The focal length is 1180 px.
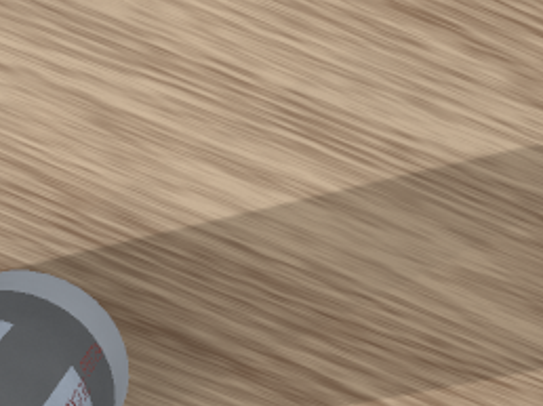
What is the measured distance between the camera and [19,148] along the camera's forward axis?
33.5 cm

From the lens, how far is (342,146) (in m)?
0.322

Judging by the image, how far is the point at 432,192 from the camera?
32.3 cm

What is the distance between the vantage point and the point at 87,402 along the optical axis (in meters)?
0.314
